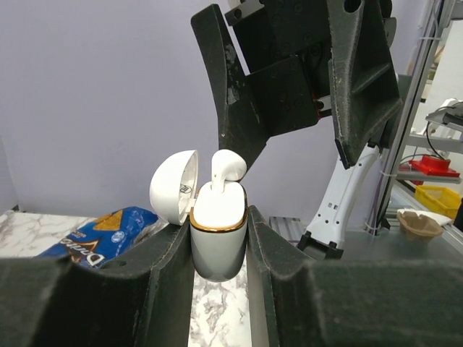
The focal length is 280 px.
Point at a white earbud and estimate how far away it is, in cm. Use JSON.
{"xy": [228, 165], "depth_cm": 13.9}
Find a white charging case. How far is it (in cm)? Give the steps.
Pixel: (218, 213)
Edges: (169, 157), (242, 262)
Size in the image = √((242 − 169)² + (262 − 157)²) = 128 px
Actual size ≈ 5.5 cm
Distance = focal length × actual size ÷ size in the image = 280 × 5.5 ÷ 128 = 12.0 cm
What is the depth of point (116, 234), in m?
0.634
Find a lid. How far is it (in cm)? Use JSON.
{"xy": [172, 187], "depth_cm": 10.3}
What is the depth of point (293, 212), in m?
0.841
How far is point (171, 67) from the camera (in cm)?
67.8
